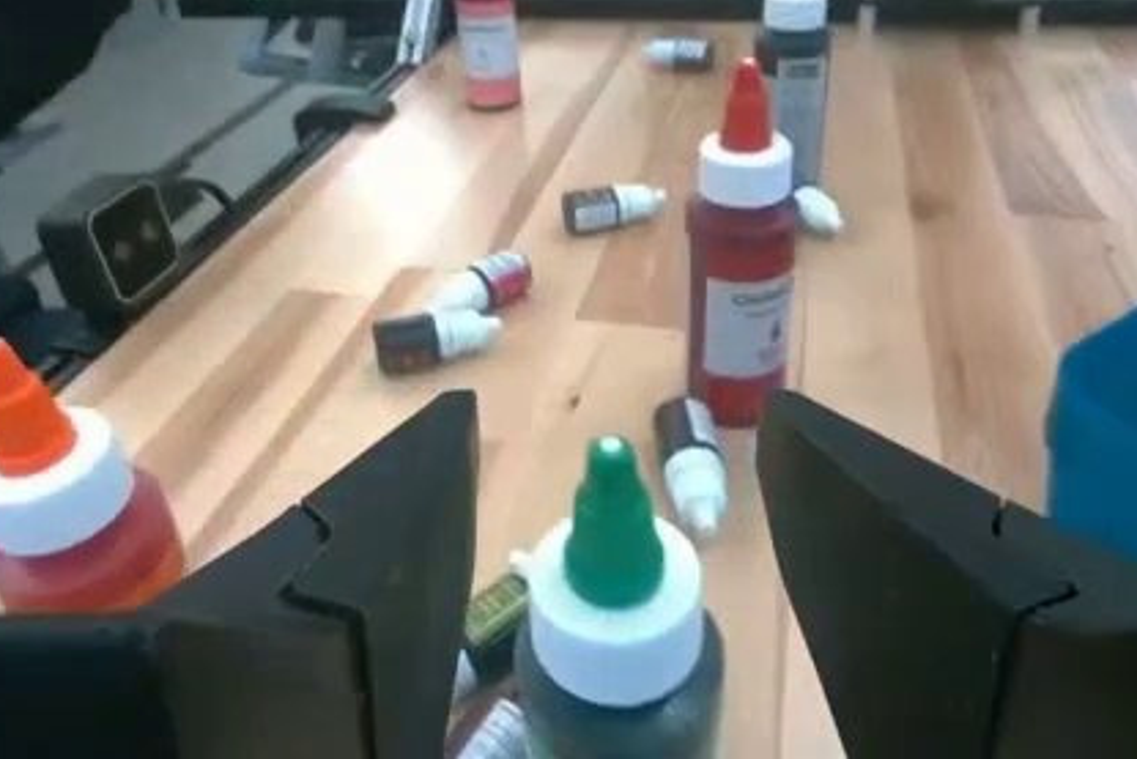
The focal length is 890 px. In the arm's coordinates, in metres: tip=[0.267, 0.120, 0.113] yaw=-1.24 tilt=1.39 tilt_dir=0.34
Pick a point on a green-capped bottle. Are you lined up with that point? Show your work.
Green-capped bottle: at (612, 598)
Spot straight below the gripper: (615, 618)
Error right in the picture ≈ 0.000 m
Error up in the picture ≈ 0.002 m
Picture right, in the arm's axes = (cos(yaw), sin(yaw)) = (cos(-1.24), sin(-1.24)) = (0.325, -0.946)
Picture up, in the arm's axes = (-sin(yaw), cos(yaw)) = (0.946, 0.325)
Move = error right · picture right + error up · picture up = 0.000 · (0.325, -0.946) + 0.002 · (0.946, 0.325) = (0.002, 0.001) m
Target = tip + move = (0.267, 0.120) + (0.002, 0.001) = (0.269, 0.121) m
Distance to move = √(0.002² + 0.001²) = 0.002 m
Lined up (within 0.02 m)? 0.002 < 0.02, so yes
